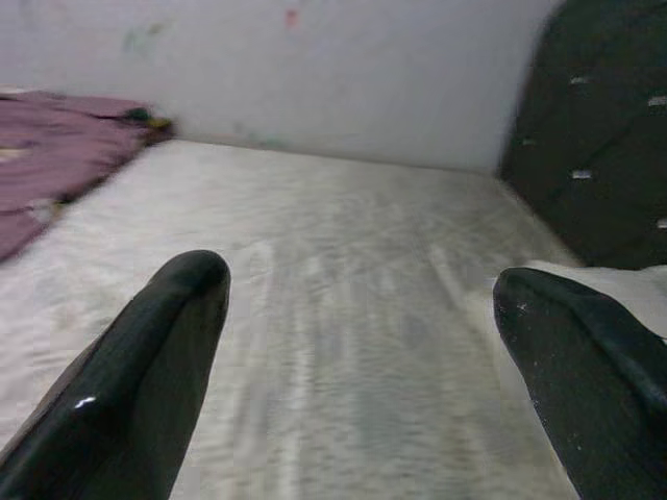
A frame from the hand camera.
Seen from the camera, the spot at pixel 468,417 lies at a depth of 54.9 centimeters.
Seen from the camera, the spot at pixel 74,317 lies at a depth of 61.6 centimeters.
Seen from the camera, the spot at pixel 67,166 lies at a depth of 98.2 centimeters.
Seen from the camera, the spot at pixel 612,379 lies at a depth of 6.4 centimeters.
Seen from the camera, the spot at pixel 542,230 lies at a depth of 104.7 centimeters.
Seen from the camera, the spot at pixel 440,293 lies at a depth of 77.9 centimeters.
